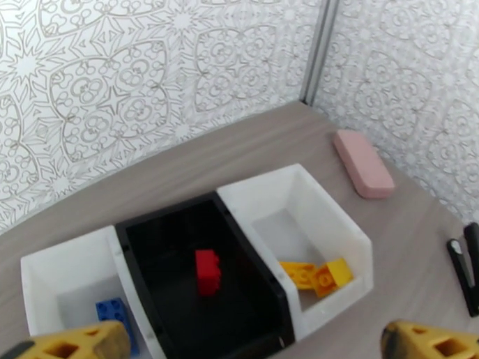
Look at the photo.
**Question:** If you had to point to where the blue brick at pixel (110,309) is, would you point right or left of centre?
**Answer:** left

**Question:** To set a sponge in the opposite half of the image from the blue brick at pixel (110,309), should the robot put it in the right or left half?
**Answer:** right

